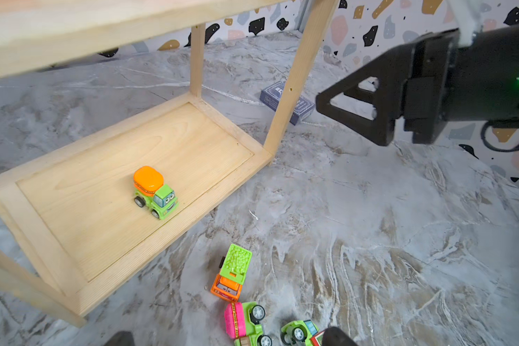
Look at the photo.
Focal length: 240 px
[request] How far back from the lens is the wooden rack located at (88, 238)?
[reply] around 240 millimeters
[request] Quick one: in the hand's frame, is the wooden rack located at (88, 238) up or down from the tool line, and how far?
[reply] down by 47 millimeters
